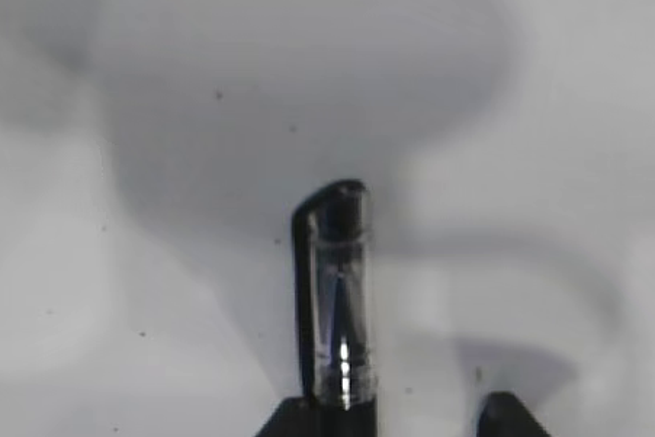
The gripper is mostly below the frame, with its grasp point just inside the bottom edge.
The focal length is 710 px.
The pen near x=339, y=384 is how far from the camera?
110 millimetres.
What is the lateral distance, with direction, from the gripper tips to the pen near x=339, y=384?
Left by 9 millimetres.
